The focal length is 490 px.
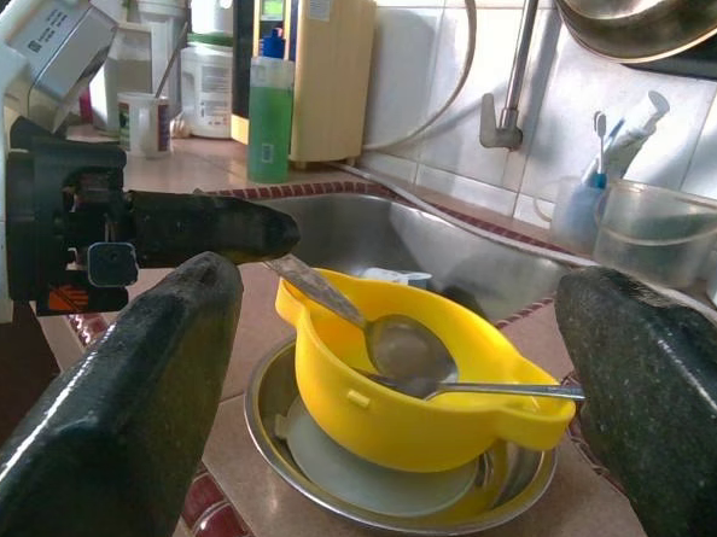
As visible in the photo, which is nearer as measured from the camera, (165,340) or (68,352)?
(165,340)

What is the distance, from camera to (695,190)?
0.527 m

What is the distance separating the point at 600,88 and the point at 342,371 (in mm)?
552

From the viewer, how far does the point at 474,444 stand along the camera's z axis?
7.68 inches

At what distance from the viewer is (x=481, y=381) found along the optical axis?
243 mm

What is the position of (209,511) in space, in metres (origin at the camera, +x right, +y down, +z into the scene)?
(-0.061, 0.099, 0.202)

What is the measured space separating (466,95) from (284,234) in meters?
0.587

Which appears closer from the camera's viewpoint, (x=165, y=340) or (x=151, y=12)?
(x=165, y=340)

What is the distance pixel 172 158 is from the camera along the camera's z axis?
0.777 metres

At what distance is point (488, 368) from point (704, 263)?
35.4cm

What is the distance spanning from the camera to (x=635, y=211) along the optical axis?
1.534 ft

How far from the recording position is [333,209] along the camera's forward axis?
74.7cm

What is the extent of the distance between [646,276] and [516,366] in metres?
0.324

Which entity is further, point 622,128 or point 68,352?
point 622,128

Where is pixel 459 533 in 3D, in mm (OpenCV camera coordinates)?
(37, 96, 179)

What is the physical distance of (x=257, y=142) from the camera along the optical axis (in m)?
0.682

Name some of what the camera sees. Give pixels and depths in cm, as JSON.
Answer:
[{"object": "steel bowl", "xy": [415, 525], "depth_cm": 18.5}, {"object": "spoon handle", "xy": [316, 290], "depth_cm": 24.2}]

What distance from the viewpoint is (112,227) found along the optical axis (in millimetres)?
161
